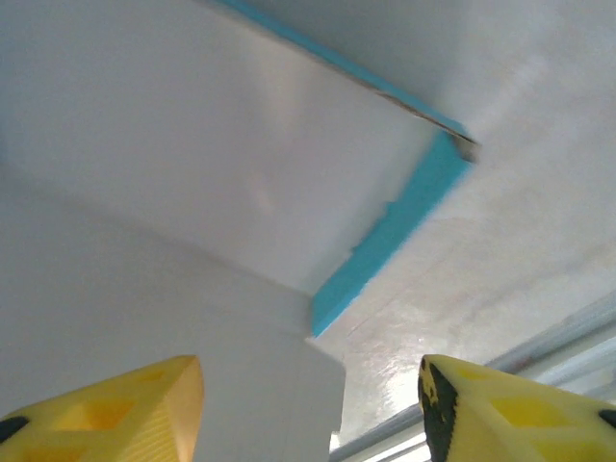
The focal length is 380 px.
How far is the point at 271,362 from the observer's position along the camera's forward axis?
19.0 centimetres

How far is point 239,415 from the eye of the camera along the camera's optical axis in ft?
0.54

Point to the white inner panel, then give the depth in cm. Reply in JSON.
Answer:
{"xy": [221, 144], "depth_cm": 17.3}

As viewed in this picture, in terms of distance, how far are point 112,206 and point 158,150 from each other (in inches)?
1.91

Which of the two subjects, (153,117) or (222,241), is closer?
(153,117)

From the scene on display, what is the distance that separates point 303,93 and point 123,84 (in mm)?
77

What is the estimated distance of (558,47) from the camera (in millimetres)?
135

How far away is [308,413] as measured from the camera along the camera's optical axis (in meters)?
0.18

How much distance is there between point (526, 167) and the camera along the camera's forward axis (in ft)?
0.54

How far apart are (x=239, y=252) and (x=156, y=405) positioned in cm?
14.8

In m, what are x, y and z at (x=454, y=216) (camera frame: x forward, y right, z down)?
(0.185, 0.074, -0.008)

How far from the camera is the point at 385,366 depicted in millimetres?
270

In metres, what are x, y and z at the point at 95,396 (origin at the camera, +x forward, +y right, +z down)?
(0.071, -0.039, 0.031)

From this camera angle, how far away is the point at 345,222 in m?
0.19

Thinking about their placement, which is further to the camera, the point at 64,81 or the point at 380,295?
the point at 380,295

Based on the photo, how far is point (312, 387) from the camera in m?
0.19

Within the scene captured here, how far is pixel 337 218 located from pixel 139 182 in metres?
0.10

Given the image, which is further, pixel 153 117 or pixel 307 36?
pixel 153 117
